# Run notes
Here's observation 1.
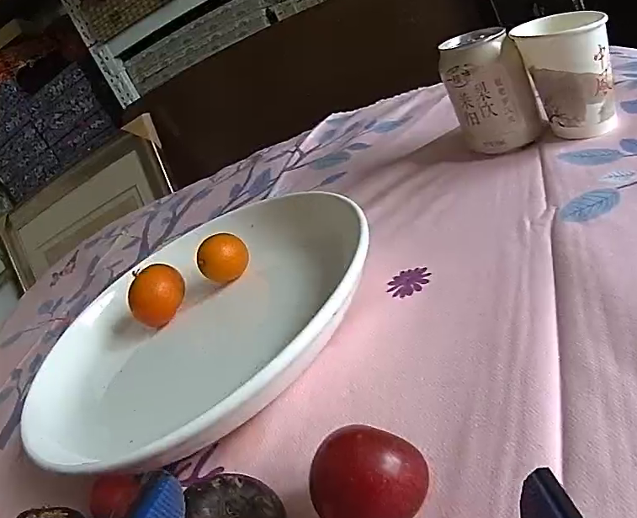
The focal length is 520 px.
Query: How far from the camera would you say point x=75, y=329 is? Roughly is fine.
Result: Depth: 15 inches.
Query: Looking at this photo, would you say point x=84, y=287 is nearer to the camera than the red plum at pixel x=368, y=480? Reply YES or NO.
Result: NO
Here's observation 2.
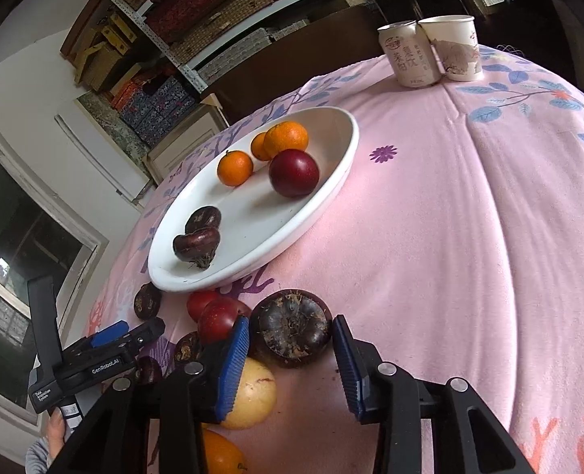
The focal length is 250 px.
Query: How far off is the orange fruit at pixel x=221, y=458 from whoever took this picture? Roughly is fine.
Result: 3 inches.
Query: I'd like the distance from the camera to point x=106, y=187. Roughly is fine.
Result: About 45 inches from the camera.
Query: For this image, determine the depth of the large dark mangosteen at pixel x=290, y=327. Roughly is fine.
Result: I'd estimate 4 inches.
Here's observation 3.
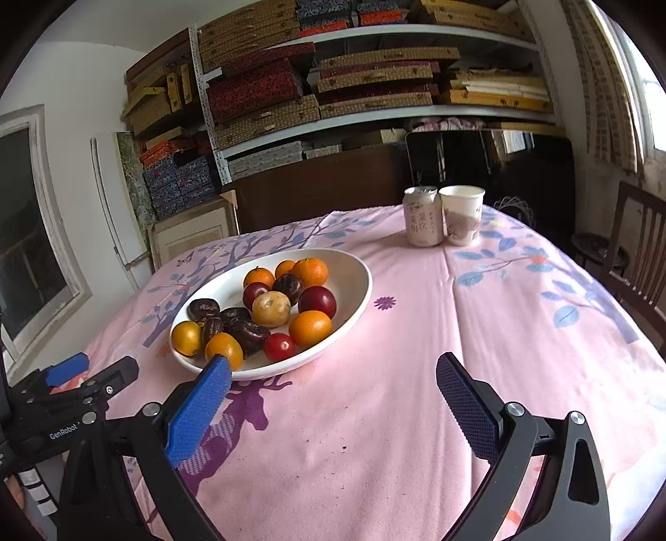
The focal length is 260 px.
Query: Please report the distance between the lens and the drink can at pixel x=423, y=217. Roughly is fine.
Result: 15 inches, roughly.
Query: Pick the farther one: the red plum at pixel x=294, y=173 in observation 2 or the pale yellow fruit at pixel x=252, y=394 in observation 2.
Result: I think the red plum.
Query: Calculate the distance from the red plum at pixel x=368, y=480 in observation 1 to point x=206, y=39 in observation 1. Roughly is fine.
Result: Just about 50 inches.
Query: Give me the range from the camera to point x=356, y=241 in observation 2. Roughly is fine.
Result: Maybe 6 inches.
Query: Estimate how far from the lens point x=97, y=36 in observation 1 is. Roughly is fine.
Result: The camera is 47 inches from point x=97, y=36 in observation 1.
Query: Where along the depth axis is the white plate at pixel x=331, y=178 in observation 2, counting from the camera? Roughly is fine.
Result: The white plate at pixel x=331, y=178 in observation 2 sits about 6 inches away.
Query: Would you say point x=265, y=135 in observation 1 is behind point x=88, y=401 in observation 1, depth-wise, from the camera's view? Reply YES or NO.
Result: YES
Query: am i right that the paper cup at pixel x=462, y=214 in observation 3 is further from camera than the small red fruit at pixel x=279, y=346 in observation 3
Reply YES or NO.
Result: YES
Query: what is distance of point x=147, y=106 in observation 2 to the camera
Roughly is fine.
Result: 47 inches.
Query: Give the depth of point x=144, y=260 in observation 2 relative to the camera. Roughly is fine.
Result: The depth is 14 inches.
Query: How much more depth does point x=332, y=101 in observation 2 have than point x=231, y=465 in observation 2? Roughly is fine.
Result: About 10 inches.
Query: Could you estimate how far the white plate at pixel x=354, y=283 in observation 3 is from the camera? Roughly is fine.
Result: It's 12 inches away.
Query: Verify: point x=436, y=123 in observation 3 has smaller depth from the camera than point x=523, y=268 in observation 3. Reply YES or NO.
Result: NO
